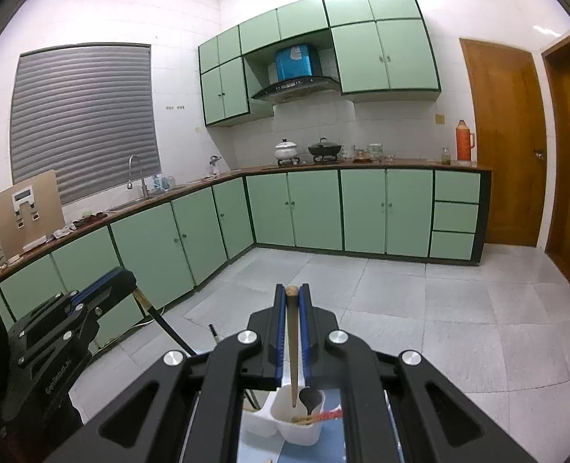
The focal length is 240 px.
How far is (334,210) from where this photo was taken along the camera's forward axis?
6.209ft

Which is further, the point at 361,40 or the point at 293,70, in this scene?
the point at 293,70

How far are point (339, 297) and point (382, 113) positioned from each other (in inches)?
65.15

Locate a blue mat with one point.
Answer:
(329,448)

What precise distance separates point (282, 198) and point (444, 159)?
139.3cm

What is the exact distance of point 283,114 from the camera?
7.629 feet

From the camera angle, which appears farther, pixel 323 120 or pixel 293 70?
pixel 323 120

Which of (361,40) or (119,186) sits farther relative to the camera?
(119,186)

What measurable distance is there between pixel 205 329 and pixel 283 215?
122.3 cm

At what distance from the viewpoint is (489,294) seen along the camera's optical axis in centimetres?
110.0

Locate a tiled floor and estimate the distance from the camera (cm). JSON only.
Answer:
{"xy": [407, 309], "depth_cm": 123.2}

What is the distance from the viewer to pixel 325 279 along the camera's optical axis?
171.1cm

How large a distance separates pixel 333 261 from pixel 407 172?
0.94 m

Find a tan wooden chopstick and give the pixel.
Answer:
(291, 352)

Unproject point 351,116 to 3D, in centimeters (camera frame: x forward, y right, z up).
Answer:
(200.3, 62.4, 109.9)

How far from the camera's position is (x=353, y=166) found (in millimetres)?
1674

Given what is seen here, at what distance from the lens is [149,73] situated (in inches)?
63.50

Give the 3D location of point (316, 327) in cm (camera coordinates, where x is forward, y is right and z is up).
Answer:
(8.7, 1.2, -3.8)

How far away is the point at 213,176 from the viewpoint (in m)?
2.16

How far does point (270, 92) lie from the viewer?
6.049ft

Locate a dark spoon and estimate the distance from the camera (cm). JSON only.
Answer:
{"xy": [310, 398], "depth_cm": 27.9}
